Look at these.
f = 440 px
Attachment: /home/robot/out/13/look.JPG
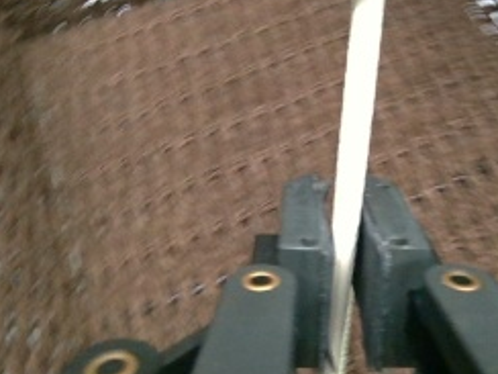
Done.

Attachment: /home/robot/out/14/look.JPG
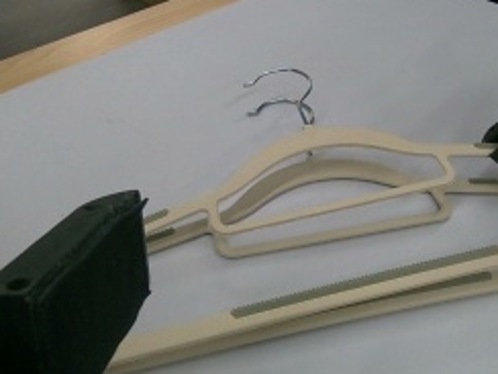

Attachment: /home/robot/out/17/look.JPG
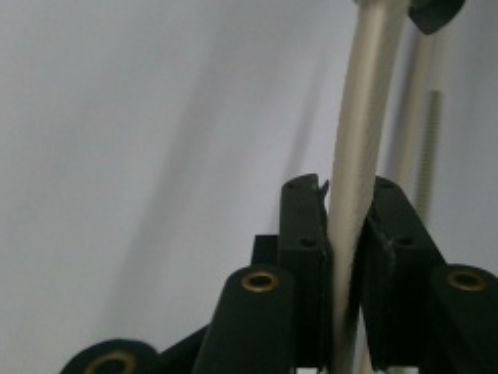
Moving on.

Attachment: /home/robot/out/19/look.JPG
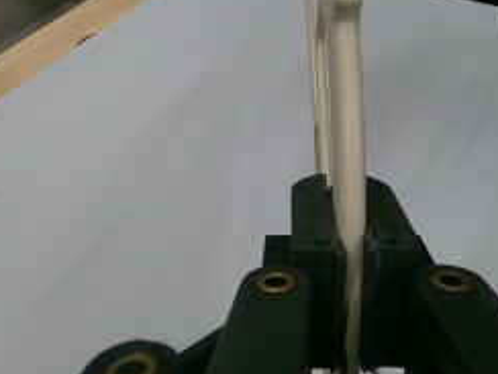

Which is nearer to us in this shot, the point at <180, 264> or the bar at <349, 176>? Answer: The bar at <349, 176>
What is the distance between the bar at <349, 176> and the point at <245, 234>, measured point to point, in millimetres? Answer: Approx. 234 millimeters
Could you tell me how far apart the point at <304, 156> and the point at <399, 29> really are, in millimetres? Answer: Approx. 195 millimeters
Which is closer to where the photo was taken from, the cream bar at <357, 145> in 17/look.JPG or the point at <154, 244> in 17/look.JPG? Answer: The cream bar at <357, 145> in 17/look.JPG
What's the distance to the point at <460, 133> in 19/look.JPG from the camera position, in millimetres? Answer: Approx. 349 millimeters
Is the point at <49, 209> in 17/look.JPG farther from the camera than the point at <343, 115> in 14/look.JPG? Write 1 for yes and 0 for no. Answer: 0
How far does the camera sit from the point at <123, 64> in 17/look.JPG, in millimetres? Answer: Approx. 250 millimeters
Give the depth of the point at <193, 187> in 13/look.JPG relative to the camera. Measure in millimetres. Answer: Approx. 222 millimeters
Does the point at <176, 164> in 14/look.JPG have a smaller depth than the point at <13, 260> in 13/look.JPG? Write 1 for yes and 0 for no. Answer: 0
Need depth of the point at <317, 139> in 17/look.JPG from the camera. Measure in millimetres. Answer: Approx. 216 millimeters
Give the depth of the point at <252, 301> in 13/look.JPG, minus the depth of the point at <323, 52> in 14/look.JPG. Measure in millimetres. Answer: -364 millimeters
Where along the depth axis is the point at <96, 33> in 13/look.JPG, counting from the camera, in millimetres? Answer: Approx. 270 millimeters
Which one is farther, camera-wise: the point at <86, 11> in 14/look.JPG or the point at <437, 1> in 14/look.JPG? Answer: The point at <86, 11> in 14/look.JPG
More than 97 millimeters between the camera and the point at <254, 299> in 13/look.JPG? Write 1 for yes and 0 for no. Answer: 0
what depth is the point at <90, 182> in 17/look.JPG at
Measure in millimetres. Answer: Approx. 220 millimeters
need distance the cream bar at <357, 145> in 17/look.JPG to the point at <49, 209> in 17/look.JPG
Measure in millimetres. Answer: Approx. 175 millimeters
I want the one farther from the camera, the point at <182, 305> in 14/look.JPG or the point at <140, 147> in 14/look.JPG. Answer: The point at <140, 147> in 14/look.JPG
